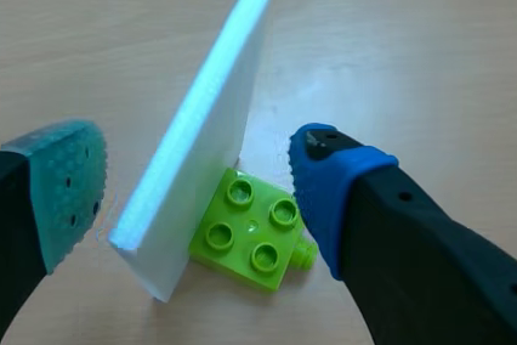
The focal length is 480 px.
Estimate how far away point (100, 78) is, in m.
0.206
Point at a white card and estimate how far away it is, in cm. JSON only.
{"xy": [198, 125], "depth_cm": 8.9}
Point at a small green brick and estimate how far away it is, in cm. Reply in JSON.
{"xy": [246, 231], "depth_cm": 15.8}
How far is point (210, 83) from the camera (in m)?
0.092
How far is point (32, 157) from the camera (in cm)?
10.8
